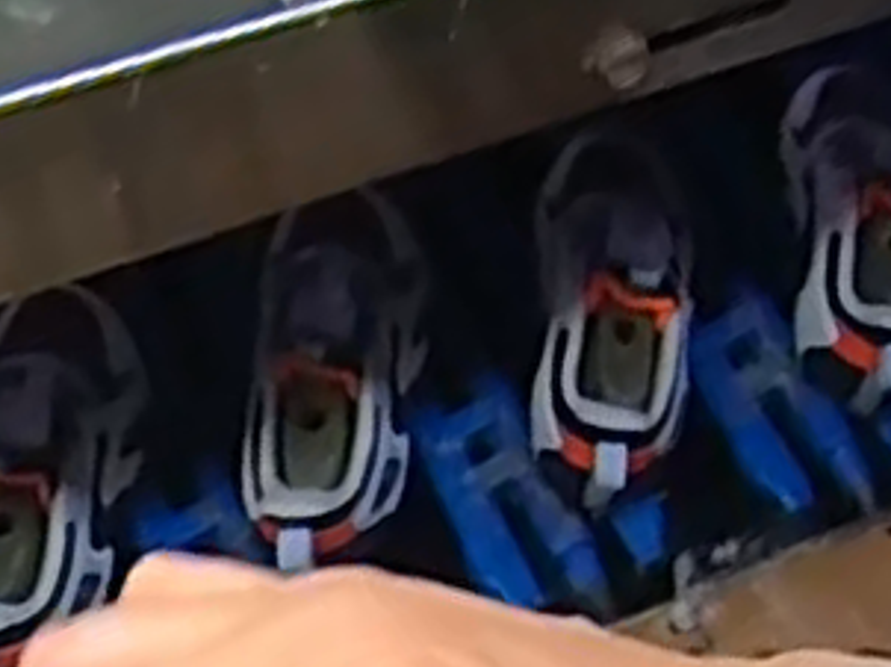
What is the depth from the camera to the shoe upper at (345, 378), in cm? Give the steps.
Opposite edges: (359, 188), (311, 568)
Actual size across the line of sight ~ 17.2 cm
Apparent size = sqrt((359 - 311)**2 + (568 - 188)**2) = 383 px
Focal length ~ 1790 px
Distance = focal length * actual size / apparent size = 1790 * 17.2 / 383 = 80.4 cm
